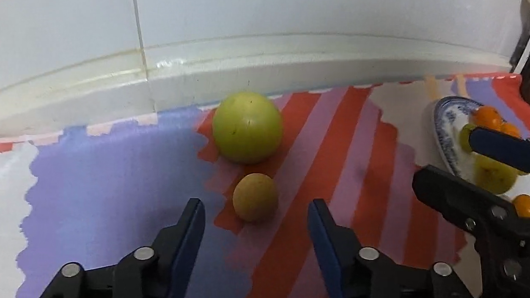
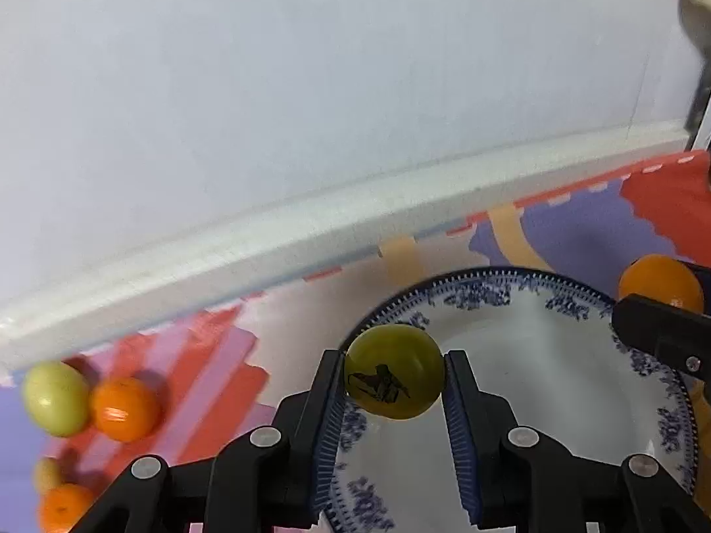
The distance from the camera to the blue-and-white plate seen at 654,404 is 19 centimeters.
